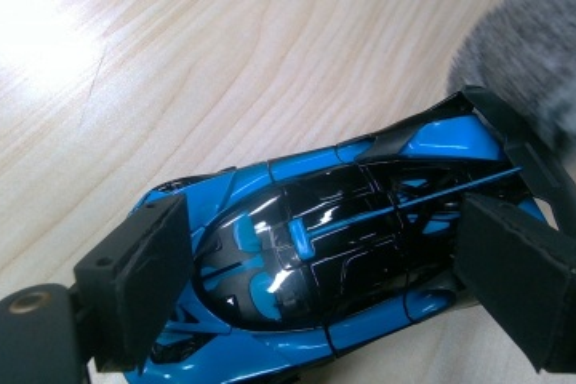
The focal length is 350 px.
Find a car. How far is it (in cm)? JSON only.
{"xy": [324, 224], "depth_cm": 9.7}
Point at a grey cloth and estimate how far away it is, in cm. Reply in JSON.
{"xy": [543, 52], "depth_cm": 11.9}
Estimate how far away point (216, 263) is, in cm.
10.1
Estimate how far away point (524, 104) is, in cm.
12.2
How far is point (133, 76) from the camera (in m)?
0.157
